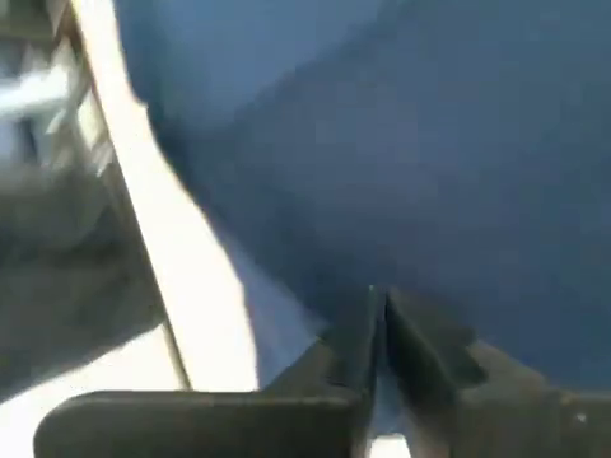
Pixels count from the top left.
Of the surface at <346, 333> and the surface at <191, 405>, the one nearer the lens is the surface at <191, 405>.
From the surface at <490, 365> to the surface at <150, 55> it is 0.170 metres.
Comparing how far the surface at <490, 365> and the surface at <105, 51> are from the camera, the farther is the surface at <105, 51>.
